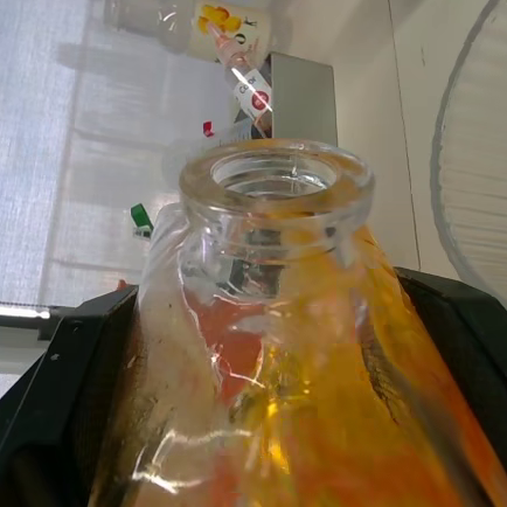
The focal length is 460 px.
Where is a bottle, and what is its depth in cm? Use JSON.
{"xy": [175, 19], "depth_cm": 47.8}
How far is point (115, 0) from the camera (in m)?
0.474
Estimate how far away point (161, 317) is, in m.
0.077
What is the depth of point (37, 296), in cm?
70.1
